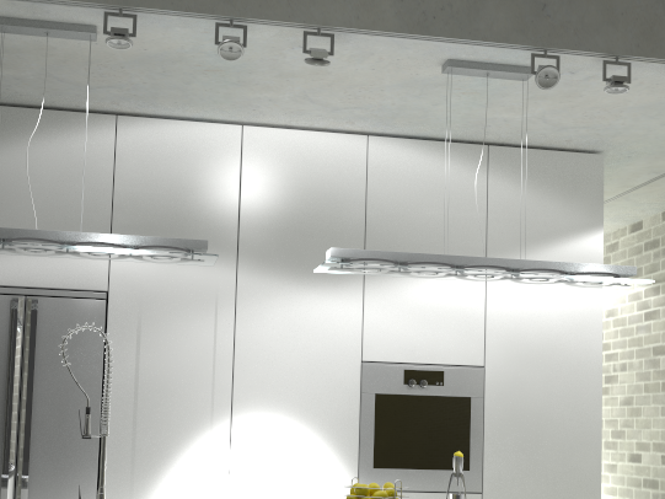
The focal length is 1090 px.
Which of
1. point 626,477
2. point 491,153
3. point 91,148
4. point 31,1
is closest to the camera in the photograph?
point 31,1

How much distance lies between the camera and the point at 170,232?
19.2 feet

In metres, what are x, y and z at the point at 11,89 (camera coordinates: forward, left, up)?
(5.56, 1.61, 0.80)

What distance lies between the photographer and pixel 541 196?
6.27m

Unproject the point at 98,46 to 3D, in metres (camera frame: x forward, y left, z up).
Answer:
(4.91, 1.03, 0.90)

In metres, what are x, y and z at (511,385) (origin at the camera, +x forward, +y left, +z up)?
(6.06, -1.00, -0.76)

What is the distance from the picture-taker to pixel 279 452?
5759mm

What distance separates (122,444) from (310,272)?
1.36 metres

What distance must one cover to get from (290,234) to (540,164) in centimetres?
151

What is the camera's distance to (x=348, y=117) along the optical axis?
5.87 meters

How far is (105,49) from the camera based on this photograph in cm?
495

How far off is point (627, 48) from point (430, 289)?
70.9 inches

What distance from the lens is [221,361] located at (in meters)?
5.78

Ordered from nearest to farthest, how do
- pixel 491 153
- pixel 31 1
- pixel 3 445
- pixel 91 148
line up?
pixel 31 1, pixel 3 445, pixel 91 148, pixel 491 153

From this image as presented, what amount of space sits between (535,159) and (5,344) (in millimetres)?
3094

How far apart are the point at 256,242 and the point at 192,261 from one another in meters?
1.29

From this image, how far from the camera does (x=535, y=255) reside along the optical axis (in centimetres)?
620

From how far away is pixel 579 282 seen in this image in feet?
16.1

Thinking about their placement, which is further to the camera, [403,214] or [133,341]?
[403,214]

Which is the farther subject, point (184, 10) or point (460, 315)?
point (460, 315)

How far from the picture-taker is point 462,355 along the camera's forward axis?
603 cm

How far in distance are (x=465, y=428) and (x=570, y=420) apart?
2.04 ft

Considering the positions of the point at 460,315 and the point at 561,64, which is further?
the point at 460,315
